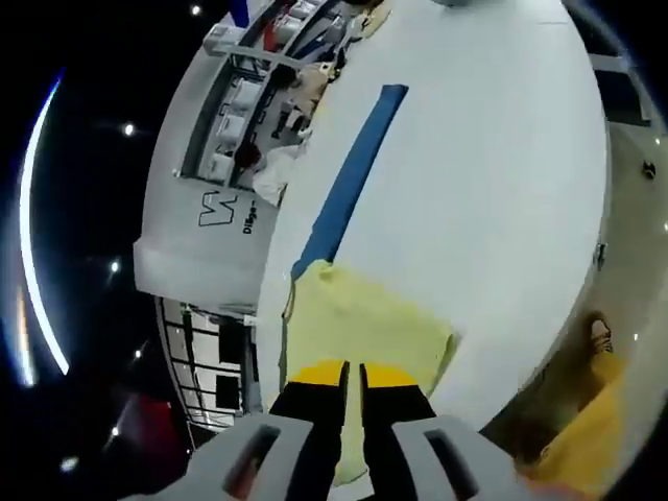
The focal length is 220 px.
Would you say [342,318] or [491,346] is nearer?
[491,346]

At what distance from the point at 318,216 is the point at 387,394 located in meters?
0.247

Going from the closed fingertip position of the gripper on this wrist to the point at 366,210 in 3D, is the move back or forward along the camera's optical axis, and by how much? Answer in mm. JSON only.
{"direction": "forward", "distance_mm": 70}

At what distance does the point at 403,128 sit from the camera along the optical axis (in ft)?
0.529

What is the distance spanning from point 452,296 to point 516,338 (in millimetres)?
46

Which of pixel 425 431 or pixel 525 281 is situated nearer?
pixel 425 431

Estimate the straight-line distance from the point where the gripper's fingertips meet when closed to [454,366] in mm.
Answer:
56

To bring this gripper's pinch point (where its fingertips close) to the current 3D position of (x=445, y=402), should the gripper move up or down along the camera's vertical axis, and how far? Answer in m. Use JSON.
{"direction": "down", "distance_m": 0.029}

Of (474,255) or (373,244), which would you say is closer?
(474,255)

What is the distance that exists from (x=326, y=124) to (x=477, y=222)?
0.326m

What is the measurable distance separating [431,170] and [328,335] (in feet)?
0.575

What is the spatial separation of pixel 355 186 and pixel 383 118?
3.09 inches

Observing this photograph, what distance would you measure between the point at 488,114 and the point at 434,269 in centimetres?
10.8

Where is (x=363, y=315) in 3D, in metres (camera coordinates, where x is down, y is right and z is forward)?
(0.044, 0.014, 0.172)

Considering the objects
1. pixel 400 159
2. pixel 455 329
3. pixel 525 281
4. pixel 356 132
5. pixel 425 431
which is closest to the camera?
pixel 425 431

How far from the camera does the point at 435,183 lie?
0.431 ft

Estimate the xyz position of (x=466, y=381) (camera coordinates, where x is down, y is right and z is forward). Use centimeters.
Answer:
(6.7, 6.6, 9.4)

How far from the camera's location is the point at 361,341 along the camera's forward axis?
0.548 feet

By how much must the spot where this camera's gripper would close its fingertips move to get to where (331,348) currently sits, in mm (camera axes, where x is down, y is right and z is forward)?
(30, -25, 75)

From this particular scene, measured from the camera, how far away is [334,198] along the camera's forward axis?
25.4 centimetres

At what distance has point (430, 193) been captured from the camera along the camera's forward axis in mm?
135

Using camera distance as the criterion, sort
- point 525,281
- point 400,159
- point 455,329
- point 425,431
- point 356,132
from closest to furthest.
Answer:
point 425,431
point 525,281
point 455,329
point 400,159
point 356,132

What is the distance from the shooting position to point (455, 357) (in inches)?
4.10

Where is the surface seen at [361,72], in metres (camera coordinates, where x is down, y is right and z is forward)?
(-0.283, 0.024, 0.241)

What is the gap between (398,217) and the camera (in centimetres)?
16.1

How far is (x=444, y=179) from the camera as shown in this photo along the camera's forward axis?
0.412 feet

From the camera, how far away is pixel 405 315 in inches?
5.49
